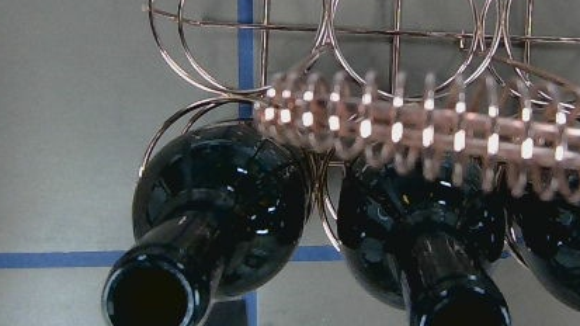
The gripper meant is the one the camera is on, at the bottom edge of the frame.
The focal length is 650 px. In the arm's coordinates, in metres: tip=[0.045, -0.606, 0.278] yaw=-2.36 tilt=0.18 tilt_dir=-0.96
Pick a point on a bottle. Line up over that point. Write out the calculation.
Bottle: pixel (221, 201)
Going straight down, the gripper lands at: (408, 289)
Gap right in the image: about -0.062 m
Gap up in the image: about 0.022 m
Image right, in the arm's axes = (cos(yaw), sin(yaw)) = (cos(-2.36), sin(-2.36)) = (-0.710, -0.704)
Image up, in the arm's axes = (-sin(yaw), cos(yaw)) = (0.704, -0.710)
Move = gap right * image right + gap up * image up = -0.062 * (-0.710, -0.704) + 0.022 * (0.704, -0.710) = (0.060, 0.028) m
Target = tip + move = (0.045, -0.606) + (0.060, 0.028) = (0.105, -0.578) m
Distance to move = sqrt(0.060^2 + 0.028^2) = 0.066 m
Lined up already (within 0.02 m)? 0.066 >= 0.02, so no
